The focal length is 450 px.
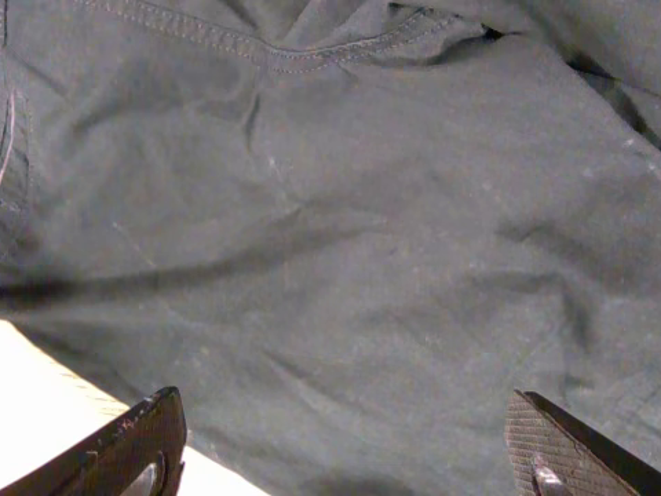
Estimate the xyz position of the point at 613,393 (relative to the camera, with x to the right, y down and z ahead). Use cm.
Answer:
(13.2, 6.8, 20.0)

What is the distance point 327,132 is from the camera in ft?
0.71

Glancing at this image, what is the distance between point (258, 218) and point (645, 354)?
197 mm

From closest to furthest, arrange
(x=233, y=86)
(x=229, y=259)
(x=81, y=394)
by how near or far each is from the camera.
1. (x=233, y=86)
2. (x=229, y=259)
3. (x=81, y=394)

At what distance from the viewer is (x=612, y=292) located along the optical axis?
19.0cm

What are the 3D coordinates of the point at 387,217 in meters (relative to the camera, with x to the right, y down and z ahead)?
(0.028, -0.015, 0.217)

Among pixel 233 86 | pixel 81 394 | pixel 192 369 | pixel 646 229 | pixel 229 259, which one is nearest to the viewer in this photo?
pixel 646 229

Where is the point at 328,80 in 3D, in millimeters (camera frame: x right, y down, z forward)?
(-1, -79, 210)

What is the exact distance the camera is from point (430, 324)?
0.22 meters

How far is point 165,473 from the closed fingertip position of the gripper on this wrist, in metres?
0.04

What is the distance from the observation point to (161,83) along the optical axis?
24.2 centimetres

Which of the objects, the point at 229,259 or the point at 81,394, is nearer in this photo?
the point at 229,259

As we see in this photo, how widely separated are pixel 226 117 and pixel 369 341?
139mm

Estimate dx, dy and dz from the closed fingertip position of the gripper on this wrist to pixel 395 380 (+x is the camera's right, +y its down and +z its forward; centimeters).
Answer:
(3.0, 3.7, 14.4)

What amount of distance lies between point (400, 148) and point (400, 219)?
0.111ft

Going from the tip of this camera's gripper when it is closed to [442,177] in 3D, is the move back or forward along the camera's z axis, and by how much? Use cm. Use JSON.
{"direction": "forward", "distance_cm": 10.8}

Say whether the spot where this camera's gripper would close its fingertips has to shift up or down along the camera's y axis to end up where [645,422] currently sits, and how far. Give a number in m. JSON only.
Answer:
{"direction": "down", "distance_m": 0.047}

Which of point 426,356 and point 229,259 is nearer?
point 426,356

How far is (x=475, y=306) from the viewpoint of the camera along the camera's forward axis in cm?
21.3

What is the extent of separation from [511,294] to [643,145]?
8.2 cm

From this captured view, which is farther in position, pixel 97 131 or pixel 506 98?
pixel 97 131

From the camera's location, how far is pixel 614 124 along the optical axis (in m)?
0.17

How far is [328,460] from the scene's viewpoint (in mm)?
269

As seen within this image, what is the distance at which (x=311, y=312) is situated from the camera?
24.6 centimetres

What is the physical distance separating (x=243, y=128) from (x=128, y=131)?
0.242ft

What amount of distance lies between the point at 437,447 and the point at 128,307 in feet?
0.68

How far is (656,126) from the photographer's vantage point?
168 millimetres
